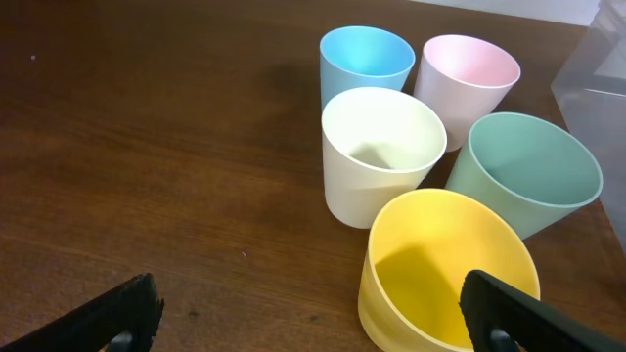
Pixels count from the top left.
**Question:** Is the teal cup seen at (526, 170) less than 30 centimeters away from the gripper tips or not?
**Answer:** Yes

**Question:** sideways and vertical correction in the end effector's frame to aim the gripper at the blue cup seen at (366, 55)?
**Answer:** Right: 4.7 centimeters, up: 4.5 centimeters

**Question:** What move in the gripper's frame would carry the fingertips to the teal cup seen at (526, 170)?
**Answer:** Right: 15.6 centimeters, down: 2.5 centimeters, forward: 13.9 centimeters

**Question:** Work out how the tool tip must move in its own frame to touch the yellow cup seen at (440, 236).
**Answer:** Right: 7.4 centimeters, down: 4.0 centimeters, forward: 8.0 centimeters

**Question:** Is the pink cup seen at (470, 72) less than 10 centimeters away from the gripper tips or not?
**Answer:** No

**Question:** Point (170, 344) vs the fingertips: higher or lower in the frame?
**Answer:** Lower

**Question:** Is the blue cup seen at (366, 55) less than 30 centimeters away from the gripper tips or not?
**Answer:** Yes

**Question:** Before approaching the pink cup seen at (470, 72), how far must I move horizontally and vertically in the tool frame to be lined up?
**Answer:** Right: 14.2 centimeters, up: 3.1 centimeters

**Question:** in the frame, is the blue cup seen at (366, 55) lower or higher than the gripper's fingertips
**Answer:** Higher

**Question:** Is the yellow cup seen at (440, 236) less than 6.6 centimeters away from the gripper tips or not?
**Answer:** No

